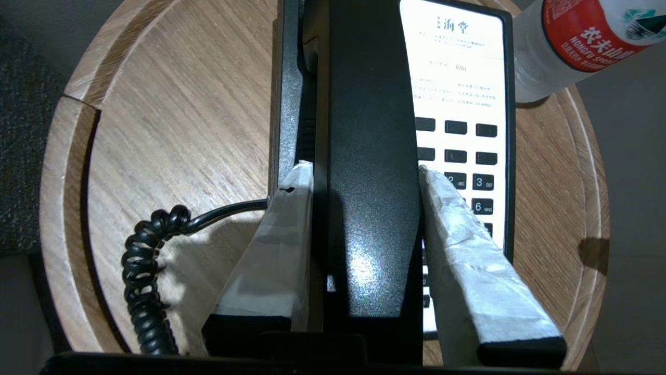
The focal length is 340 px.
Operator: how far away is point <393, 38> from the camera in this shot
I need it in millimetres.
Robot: 108 mm
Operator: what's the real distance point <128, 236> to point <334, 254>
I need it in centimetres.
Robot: 16 cm
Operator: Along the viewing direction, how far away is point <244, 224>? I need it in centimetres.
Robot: 21 cm
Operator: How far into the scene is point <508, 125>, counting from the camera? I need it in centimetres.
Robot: 21 cm
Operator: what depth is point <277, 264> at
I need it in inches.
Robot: 3 in
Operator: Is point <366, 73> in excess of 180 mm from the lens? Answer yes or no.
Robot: No
